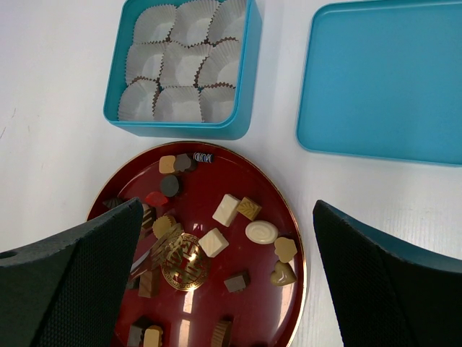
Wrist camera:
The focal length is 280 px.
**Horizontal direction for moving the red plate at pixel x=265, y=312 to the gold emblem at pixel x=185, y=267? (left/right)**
Left

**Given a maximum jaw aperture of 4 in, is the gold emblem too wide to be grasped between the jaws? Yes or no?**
No

